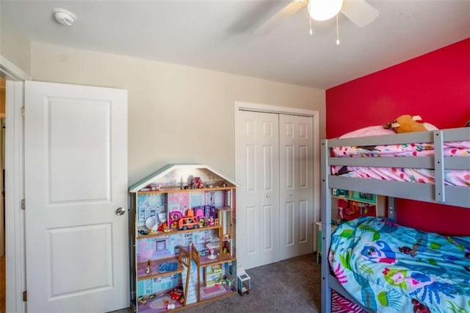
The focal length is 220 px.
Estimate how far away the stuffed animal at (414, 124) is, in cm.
155.7
